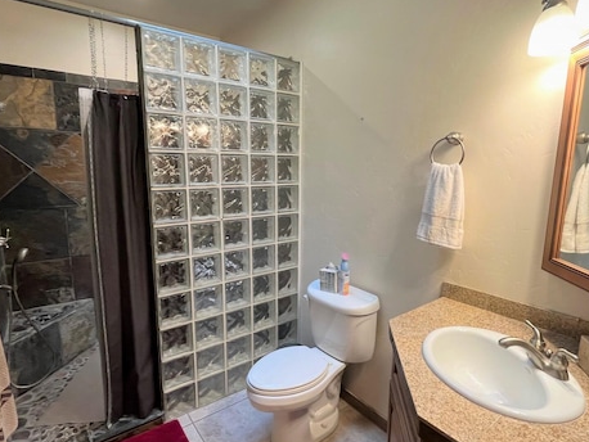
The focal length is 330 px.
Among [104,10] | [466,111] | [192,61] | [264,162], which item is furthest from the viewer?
[104,10]

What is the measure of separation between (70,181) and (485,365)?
2932mm

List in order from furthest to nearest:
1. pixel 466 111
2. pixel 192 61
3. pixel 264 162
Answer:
pixel 264 162 > pixel 192 61 > pixel 466 111

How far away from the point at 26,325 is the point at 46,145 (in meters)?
1.33

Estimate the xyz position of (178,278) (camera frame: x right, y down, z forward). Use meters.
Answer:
(-0.65, 0.32, 1.85)

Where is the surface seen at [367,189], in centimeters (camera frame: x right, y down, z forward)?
(40, -17, 182)

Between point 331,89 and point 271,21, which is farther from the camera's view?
point 271,21

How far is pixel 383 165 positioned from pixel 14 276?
2.60 m

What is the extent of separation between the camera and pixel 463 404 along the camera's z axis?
849 millimetres

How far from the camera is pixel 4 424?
108 centimetres

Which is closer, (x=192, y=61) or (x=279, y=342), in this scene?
(x=192, y=61)

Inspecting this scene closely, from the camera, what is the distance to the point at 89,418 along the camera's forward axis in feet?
6.19

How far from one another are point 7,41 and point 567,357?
3.46m

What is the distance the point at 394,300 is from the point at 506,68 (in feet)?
3.69

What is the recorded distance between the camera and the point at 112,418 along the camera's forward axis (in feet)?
5.93

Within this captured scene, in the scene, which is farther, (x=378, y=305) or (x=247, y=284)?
(x=247, y=284)

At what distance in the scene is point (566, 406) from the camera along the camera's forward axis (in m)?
0.82

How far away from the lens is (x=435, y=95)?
1.49 m

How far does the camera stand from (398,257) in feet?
5.55

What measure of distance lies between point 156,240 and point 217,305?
21.6 inches

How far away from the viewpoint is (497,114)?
4.26 ft

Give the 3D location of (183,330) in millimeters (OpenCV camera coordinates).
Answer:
(-643, 639, 1911)

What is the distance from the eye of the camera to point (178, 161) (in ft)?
5.78
